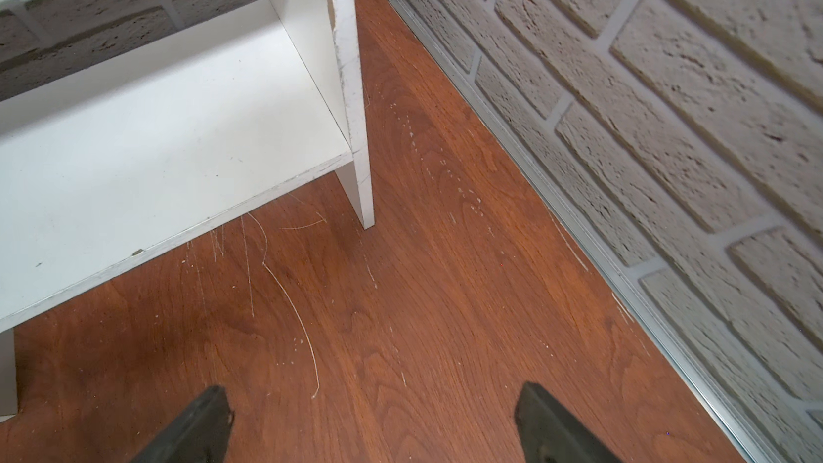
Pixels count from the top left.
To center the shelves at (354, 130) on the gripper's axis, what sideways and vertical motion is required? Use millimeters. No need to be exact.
left: 15 mm, up: 45 mm

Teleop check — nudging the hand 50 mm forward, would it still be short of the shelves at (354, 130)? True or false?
true

